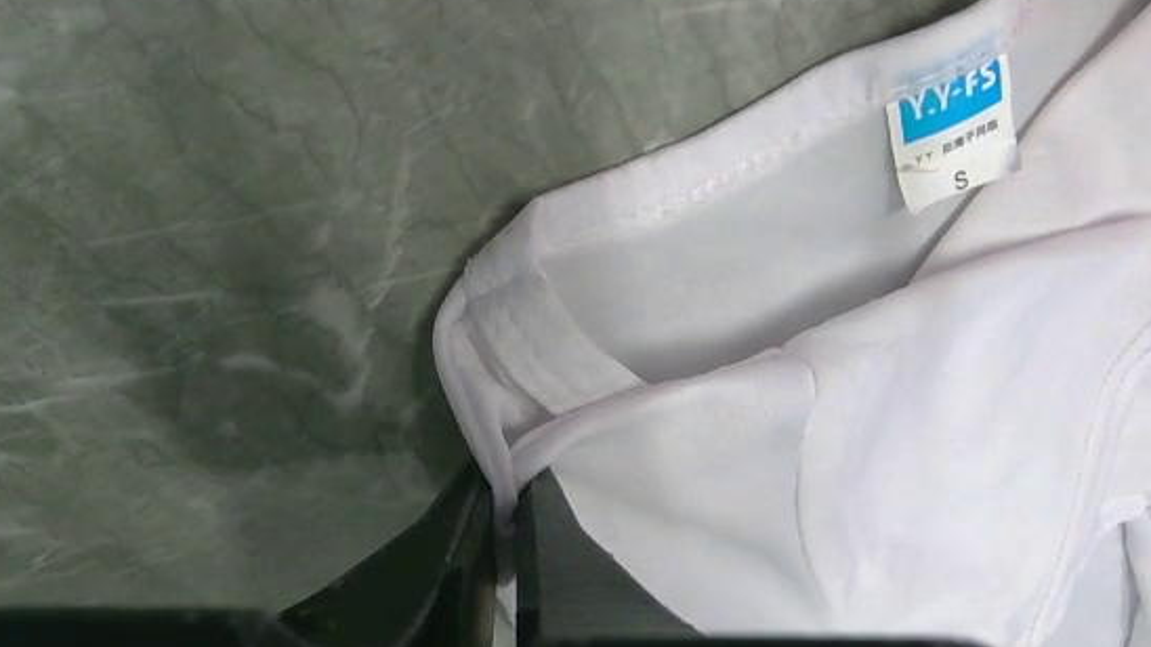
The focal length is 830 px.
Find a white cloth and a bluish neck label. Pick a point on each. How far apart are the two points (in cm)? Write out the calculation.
White cloth: at (832, 412), depth ≈ 19.2 cm
Bluish neck label: at (950, 103), depth ≈ 16.4 cm
Gap across the image ≈ 6.5 cm
Depth gap = 19.2 - 16.4 = 2.8 cm
Straight-line distance = √(gap across the image² + depth gap²) = √(6.5² + 2.8²) = 7.1 cm
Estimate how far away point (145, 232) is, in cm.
11.6
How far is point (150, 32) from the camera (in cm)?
10.6
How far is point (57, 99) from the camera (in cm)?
10.5
